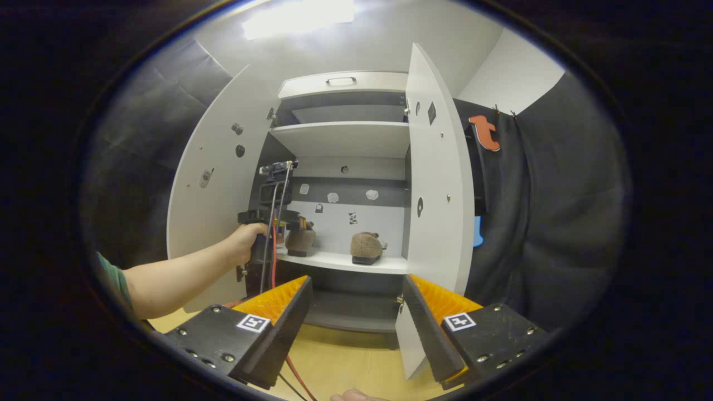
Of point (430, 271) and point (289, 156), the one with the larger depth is point (289, 156).
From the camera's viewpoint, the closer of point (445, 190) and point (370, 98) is point (445, 190).
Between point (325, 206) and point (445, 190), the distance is 57.2 centimetres.
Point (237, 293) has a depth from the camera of 37.0 centimetres.
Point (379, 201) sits 69.6 centimetres from the camera.
